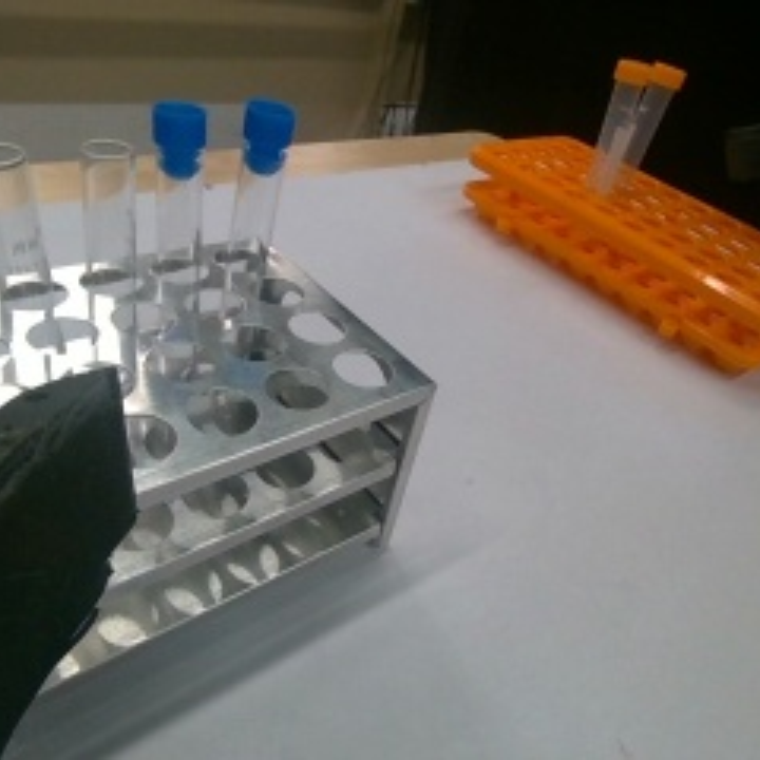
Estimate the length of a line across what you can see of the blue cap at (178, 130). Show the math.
True span: about 2.2 cm
Endpoints: (178, 102), (178, 178)
Span in the image = 178 - 102 = 76 px
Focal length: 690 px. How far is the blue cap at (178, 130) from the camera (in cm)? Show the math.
Depth = focal length * true span / span in the image = 690 * 2.2 / 76 = 20.0 cm
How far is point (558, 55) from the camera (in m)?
1.381
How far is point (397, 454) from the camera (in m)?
0.223
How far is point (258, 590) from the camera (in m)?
0.224
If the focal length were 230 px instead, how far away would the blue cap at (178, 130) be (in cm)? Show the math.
Depth = focal length * true span / span in the image = 230 * 2.2 / 76 = 6.7 cm
